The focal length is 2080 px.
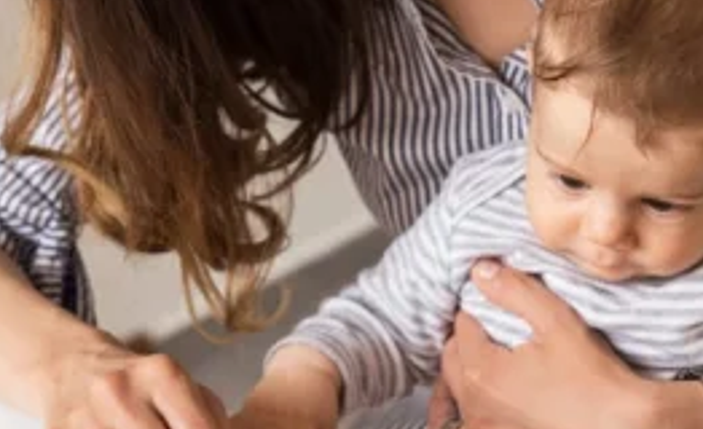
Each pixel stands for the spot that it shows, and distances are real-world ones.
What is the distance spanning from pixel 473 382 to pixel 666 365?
0.39 feet

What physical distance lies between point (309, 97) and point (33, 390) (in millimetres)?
320

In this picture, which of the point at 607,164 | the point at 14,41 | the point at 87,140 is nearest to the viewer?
the point at 607,164

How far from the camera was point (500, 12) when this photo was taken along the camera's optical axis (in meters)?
1.35

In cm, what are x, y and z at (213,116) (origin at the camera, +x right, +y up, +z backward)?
(-9, 6, -137)

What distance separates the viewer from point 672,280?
120 cm

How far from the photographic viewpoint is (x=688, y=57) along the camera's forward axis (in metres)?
1.12

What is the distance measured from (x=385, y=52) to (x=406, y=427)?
253 millimetres

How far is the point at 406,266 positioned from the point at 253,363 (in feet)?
4.58

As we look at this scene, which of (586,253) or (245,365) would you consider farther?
(245,365)

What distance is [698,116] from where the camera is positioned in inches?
44.3

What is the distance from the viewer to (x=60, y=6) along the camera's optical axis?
1298 millimetres

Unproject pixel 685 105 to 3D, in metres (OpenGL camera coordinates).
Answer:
(0.18, 0.06, -1.12)

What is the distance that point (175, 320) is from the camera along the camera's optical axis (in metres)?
2.76

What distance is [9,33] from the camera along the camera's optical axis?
8.21ft

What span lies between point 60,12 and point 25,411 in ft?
0.86

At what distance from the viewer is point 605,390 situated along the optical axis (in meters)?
1.21

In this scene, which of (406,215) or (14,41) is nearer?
(406,215)

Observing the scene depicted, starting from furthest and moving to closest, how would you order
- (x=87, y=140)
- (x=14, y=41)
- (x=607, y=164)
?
(x=14, y=41) > (x=87, y=140) > (x=607, y=164)

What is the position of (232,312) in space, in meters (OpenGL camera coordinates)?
(-0.08, -0.07, -1.42)

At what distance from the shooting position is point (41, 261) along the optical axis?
4.53ft

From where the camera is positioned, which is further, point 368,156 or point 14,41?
point 14,41

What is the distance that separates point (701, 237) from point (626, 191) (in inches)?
2.2
